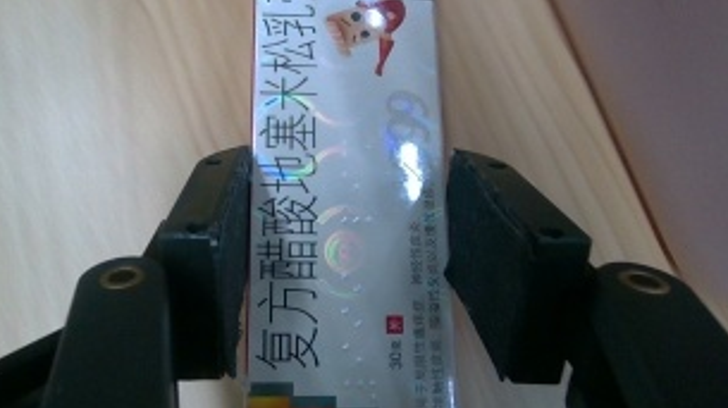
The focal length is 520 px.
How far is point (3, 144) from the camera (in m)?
0.12
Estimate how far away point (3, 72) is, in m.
0.13
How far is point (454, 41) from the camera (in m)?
0.14
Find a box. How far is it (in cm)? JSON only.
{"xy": [349, 330], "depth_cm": 8.7}
